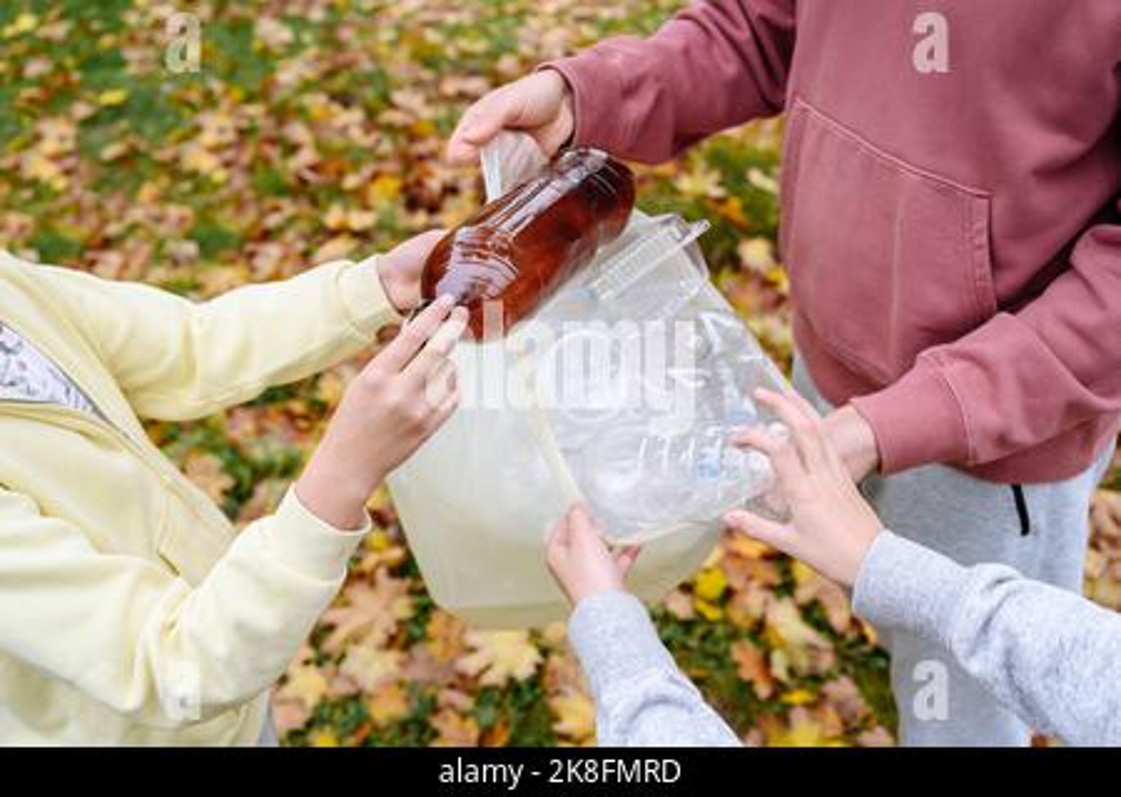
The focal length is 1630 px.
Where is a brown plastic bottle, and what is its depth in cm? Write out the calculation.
Pixel: (531, 240)
Endpoints: (424, 300), (629, 170)
Size in the image = √((629 − 424)² + (300 − 170)²) = 243 px
True size ≈ 18.0 cm
Depth = focal length × true size / size in the image = 1630 × 18.0 / 243 = 120.7 cm
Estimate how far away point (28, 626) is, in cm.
106.4
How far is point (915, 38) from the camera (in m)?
1.170
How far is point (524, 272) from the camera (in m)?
1.181
